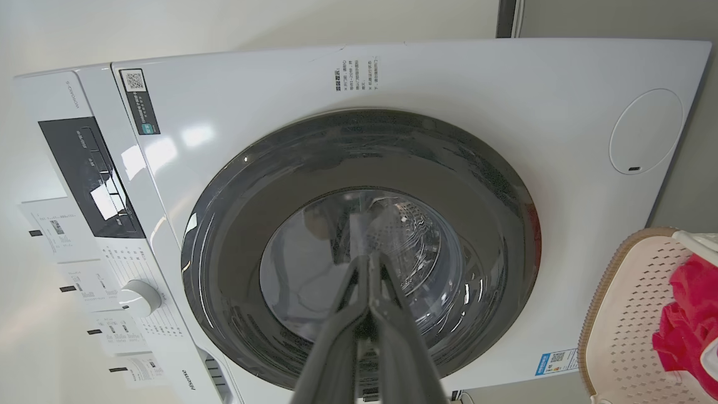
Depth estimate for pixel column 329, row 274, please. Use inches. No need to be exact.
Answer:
About 18 inches
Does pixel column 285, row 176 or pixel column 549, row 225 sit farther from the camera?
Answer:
Pixel column 549, row 225
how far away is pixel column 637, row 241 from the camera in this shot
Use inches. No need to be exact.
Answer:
About 14 inches
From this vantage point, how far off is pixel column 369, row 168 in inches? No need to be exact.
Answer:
About 14 inches
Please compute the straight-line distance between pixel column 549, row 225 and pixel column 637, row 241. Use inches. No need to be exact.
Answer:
About 4 inches
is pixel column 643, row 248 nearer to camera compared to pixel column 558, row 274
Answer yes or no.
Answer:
Yes
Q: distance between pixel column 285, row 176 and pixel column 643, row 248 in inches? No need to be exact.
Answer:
About 17 inches
